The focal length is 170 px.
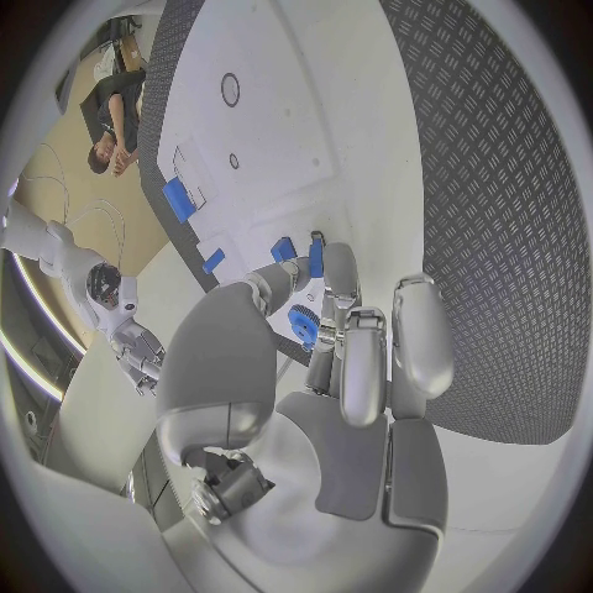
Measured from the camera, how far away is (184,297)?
3.556 ft

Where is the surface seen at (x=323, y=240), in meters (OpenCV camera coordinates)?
(0.019, -0.038, 0.133)

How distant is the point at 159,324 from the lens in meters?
0.975

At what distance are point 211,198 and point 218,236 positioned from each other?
0.203 feet

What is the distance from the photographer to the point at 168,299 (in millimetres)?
1019

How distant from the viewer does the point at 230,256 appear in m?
0.243

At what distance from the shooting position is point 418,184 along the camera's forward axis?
0.075m

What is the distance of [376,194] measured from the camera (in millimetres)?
92

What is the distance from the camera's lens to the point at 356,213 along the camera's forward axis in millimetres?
107

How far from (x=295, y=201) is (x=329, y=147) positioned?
4.6 cm

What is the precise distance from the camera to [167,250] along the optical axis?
102.4 cm

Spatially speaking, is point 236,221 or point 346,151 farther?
point 236,221

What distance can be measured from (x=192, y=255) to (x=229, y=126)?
1.332ft

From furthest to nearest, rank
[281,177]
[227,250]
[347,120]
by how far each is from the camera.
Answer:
[227,250]
[281,177]
[347,120]

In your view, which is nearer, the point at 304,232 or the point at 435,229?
the point at 435,229

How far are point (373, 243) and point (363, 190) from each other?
0.108 feet

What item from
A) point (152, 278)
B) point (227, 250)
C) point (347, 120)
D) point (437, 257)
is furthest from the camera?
point (152, 278)

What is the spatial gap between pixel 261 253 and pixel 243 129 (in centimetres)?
11.5

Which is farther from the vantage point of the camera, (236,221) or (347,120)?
(236,221)

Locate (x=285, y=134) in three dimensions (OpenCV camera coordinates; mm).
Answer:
(-9, -90, 95)

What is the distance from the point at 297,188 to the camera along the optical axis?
0.118 m

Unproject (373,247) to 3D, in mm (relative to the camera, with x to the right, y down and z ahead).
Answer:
(55, -30, 116)
